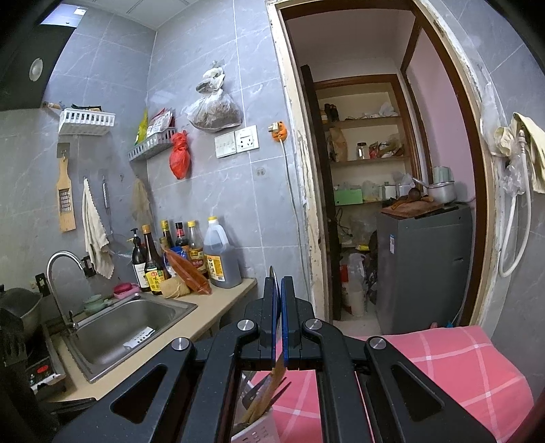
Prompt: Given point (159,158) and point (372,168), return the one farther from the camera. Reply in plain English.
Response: Measured from the camera, the farther of point (159,158) and point (372,168) is point (372,168).

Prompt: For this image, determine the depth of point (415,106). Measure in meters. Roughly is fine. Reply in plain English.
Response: Point (415,106) is at a depth of 1.2 m.

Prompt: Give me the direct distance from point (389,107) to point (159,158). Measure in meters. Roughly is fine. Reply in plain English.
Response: Point (159,158) lies at a distance from point (389,107) of about 1.9 m.

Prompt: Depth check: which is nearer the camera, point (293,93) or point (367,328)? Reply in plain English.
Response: Of point (293,93) and point (367,328), the shallower in depth is point (293,93).

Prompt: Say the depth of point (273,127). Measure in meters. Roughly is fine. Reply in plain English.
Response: Point (273,127) is at a depth of 0.6 m.

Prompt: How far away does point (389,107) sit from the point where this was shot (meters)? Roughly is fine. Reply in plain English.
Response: Relative to the camera, point (389,107) sits at a depth of 1.5 m.

